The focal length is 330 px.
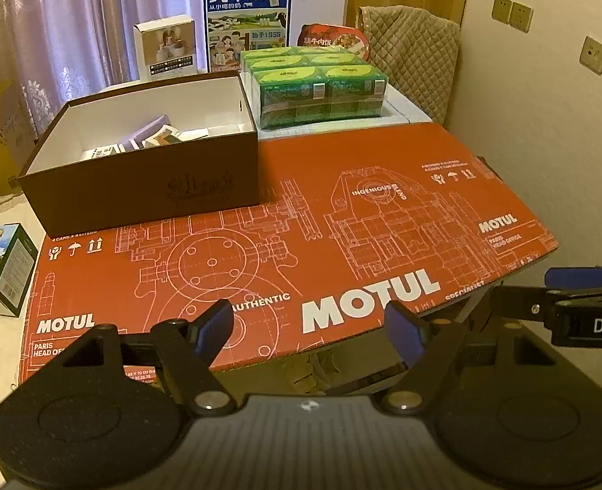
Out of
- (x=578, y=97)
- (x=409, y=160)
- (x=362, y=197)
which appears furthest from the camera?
(x=578, y=97)

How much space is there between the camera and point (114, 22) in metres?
1.11

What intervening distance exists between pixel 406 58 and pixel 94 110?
3.100 ft

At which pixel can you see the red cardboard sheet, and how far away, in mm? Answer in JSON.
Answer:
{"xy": [363, 219], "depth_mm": 456}

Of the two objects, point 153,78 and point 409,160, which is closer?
point 409,160

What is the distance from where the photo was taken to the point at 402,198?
1.603ft

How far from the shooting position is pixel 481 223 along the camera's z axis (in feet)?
1.50

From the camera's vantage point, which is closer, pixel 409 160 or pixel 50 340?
pixel 50 340

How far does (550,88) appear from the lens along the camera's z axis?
711 mm

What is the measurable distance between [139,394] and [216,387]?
18mm

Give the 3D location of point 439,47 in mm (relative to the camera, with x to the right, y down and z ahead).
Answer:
(487, -688, 928)

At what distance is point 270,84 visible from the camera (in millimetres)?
545

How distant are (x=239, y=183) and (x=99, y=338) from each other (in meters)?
0.37

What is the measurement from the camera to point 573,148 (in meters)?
0.70

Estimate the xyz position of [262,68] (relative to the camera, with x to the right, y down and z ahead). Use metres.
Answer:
(-0.079, -0.355, 0.594)

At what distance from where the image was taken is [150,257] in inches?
15.48

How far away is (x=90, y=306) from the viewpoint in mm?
336

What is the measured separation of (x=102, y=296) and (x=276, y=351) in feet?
0.73
